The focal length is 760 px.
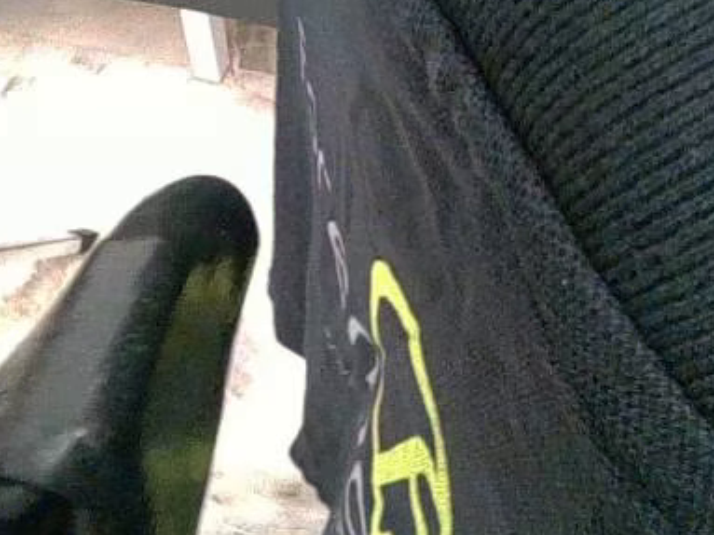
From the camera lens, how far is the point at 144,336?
0.064 metres

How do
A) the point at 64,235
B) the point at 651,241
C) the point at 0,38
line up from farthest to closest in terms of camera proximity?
1. the point at 0,38
2. the point at 64,235
3. the point at 651,241

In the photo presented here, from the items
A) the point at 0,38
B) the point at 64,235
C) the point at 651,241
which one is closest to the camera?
the point at 651,241

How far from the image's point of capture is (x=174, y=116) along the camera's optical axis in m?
1.008

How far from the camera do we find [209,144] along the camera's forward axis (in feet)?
3.245

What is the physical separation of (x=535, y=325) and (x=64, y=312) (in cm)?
4.1

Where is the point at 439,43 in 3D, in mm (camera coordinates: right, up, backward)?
(7, 19, -64)

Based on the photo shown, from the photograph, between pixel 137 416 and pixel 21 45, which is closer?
pixel 137 416

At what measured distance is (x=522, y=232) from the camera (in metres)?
0.061

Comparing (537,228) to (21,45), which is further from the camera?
(21,45)

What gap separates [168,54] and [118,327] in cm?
107.0

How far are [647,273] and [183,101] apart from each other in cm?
102.4

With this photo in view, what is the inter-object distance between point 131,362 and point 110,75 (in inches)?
42.08

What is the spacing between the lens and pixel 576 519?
64mm

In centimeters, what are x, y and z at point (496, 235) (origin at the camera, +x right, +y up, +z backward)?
(1.2, 0.3, -6.4)

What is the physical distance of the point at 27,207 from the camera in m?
0.942

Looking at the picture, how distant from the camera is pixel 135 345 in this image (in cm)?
6.3

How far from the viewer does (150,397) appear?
0.206 feet

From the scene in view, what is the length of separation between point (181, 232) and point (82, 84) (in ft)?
3.451

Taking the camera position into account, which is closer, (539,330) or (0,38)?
(539,330)

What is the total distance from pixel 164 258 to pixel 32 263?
0.921 meters

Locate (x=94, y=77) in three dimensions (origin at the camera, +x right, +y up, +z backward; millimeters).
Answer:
(-371, 269, -1038)

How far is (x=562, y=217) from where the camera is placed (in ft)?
0.191
